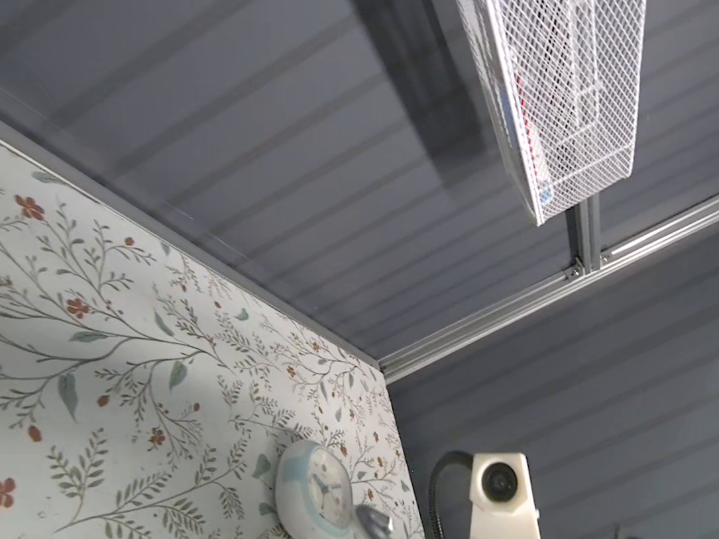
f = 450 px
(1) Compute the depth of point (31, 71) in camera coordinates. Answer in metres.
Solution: 0.409 m
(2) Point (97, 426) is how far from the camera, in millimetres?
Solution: 342 mm
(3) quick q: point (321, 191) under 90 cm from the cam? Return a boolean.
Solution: True
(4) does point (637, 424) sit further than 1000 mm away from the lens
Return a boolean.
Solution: False
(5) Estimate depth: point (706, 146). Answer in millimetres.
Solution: 612 mm
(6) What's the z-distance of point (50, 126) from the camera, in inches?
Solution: 17.5 in
